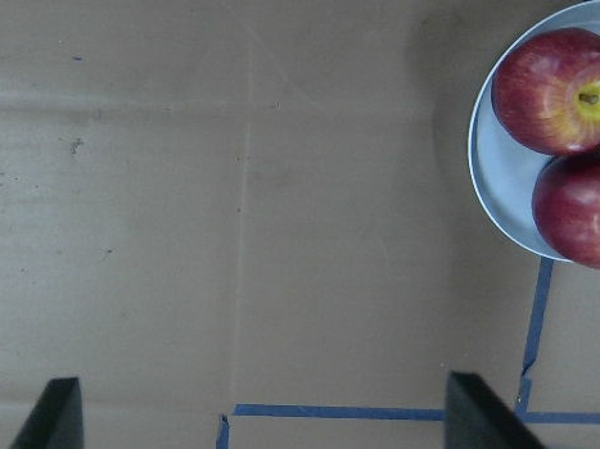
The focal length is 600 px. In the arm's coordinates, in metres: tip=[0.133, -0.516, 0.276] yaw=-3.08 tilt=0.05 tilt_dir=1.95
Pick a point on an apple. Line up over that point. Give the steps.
Apple: at (556, 96)
Spot straight below the gripper: (229, 198)
Offset right in the image ≈ 0.193 m
Offset up in the image ≈ 0.070 m
Image right, in the arm's axes = (cos(yaw), sin(yaw)) = (cos(-3.08), sin(-3.08)) = (-0.998, -0.062)
Image up, in the arm's axes = (-sin(yaw), cos(yaw)) = (0.062, -0.998)
Move = offset right × image right + offset up × image up = 0.193 × (-0.998, -0.062) + 0.070 × (0.062, -0.998) = (-0.188, -0.082) m
New position = tip + move = (0.133, -0.516) + (-0.188, -0.082) = (-0.055, -0.598) m
Length of the move = √((-0.188)² + (-0.082)²) = 0.205 m
Lined up already (within 0.02 m)? 0.205 ≥ 0.02, so no
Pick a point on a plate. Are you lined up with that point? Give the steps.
Plate: at (505, 168)
Spot straight below the gripper: (229, 198)
Offset right in the image ≈ 0.197 m
Offset up in the image ≈ 0.018 m
Image right, in the arm's axes = (cos(yaw), sin(yaw)) = (cos(-3.08), sin(-3.08)) = (-0.998, -0.062)
Image up, in the arm's axes = (-sin(yaw), cos(yaw)) = (0.062, -0.998)
Move = offset right × image right + offset up × image up = 0.197 × (-0.998, -0.062) + 0.018 × (0.062, -0.998) = (-0.195, -0.030) m
New position = tip + move = (0.133, -0.516) + (-0.195, -0.030) = (-0.062, -0.546) m
Length of the move = √((-0.195)² + (-0.030)²) = 0.197 m
Lined up (within 0.02 m)? 0.197 ≥ 0.02, so no
